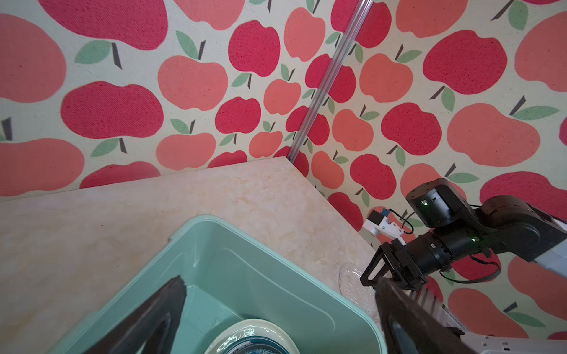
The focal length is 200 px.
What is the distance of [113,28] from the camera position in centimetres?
37.8

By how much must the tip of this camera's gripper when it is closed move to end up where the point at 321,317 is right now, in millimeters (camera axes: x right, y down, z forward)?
(72, 186, 252)

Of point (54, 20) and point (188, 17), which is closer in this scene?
point (54, 20)

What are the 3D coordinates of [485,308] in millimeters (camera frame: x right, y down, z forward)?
(630, 388, 608)

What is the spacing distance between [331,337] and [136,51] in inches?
25.72

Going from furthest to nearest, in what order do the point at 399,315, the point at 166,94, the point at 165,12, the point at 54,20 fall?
the point at 166,94
the point at 165,12
the point at 54,20
the point at 399,315

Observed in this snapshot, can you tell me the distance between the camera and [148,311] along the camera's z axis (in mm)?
71

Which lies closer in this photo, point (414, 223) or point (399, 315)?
point (399, 315)

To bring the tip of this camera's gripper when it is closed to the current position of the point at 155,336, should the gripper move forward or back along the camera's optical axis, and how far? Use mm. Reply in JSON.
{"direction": "back", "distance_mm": 17}

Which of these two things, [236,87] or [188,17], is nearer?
[188,17]

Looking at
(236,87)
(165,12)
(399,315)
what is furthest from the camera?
(236,87)

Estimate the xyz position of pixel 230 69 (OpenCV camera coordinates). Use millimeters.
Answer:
(-144, -284, 576)

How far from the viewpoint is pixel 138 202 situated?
523 mm

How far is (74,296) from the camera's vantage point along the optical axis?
348 millimetres

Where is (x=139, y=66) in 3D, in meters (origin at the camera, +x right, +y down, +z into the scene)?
(-0.309, -0.222, 0.437)

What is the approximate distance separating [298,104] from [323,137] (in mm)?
185

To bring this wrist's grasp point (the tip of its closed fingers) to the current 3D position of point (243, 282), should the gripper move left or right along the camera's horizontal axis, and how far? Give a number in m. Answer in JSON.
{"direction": "left", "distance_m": 0.070}

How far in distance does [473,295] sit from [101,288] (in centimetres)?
98.7

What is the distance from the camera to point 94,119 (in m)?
0.439

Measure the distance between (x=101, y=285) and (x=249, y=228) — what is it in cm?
33.3

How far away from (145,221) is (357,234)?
2.302 ft

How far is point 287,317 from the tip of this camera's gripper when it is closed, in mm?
351

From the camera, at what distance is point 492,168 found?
1.804 ft

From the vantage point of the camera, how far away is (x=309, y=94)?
864 mm

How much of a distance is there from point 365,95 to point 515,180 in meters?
0.481

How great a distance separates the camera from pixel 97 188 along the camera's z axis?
50.5 centimetres

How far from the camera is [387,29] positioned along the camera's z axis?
0.677 metres
